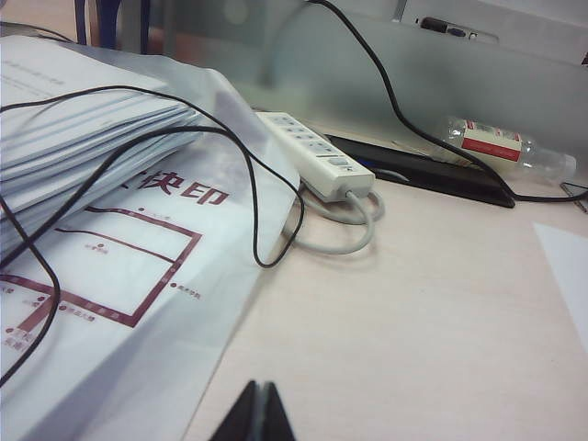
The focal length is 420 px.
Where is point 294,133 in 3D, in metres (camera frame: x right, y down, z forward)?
(-0.009, -0.107, 0.504)

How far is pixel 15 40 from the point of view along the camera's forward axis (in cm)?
43.7

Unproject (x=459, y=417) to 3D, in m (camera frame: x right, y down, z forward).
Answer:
(0.099, 0.123, 0.262)

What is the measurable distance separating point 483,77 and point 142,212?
509 mm

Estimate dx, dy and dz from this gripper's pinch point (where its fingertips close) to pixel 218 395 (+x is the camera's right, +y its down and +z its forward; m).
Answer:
(-0.039, 0.063, 0.148)

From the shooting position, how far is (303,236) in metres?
0.393

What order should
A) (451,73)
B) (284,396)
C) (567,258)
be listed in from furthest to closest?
(451,73)
(567,258)
(284,396)

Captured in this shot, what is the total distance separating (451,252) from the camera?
0.421m

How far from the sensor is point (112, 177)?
320mm

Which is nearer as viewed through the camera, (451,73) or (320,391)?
(320,391)

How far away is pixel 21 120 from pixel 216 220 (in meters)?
0.153

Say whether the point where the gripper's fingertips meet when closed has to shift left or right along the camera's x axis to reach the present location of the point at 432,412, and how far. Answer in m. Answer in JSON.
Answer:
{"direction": "right", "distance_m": 0.091}

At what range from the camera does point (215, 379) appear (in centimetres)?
25.1

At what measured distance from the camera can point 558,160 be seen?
23.82 inches

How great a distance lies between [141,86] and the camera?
1.303ft

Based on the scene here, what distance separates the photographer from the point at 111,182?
1.052 feet

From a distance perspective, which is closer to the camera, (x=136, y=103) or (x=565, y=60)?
(x=136, y=103)

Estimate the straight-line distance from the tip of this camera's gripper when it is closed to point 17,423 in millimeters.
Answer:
163

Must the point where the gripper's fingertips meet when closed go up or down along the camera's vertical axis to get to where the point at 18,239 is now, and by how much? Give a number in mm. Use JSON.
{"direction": "up", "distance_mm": 27}

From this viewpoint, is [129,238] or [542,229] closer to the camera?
[129,238]

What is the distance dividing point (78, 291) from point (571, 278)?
43.9 cm

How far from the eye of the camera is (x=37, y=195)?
0.872 ft

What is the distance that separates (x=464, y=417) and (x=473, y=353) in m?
0.059

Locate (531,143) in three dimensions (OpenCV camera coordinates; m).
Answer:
(0.327, -0.111, 0.598)

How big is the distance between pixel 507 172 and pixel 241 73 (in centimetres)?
41.9

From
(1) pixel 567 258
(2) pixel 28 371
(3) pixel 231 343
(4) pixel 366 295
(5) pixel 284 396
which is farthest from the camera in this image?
(1) pixel 567 258

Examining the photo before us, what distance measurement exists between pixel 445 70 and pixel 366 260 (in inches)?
14.21
